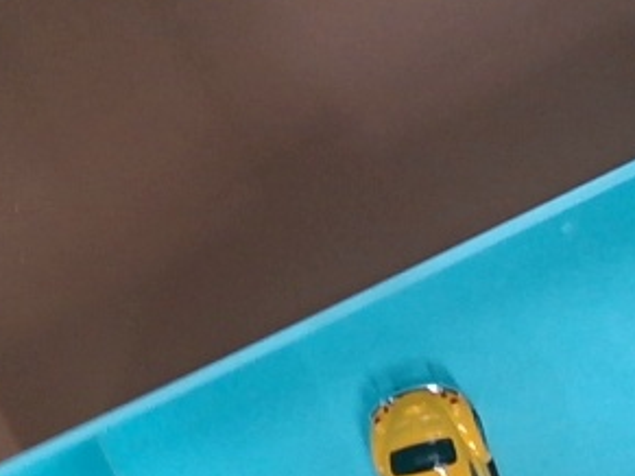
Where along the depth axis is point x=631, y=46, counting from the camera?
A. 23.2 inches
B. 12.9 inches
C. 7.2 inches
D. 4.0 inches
B
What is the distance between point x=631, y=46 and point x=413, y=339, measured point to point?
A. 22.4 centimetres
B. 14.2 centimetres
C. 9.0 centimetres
B
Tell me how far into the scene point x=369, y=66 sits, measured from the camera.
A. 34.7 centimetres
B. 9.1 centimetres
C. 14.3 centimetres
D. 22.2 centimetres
A
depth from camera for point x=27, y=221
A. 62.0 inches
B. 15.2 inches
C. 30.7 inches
B
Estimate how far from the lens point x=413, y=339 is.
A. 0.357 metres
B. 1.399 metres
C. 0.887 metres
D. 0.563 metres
A
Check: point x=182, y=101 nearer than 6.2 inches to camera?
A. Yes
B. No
B
